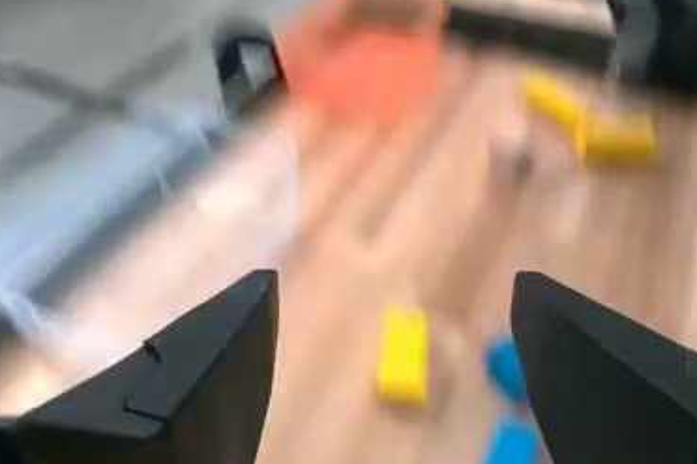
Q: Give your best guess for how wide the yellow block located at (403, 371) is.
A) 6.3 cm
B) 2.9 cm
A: B)
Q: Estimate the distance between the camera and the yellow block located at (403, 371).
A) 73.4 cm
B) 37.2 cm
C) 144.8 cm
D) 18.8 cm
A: B)
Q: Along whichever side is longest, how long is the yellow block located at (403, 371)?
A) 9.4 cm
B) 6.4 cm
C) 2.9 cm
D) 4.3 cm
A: B)
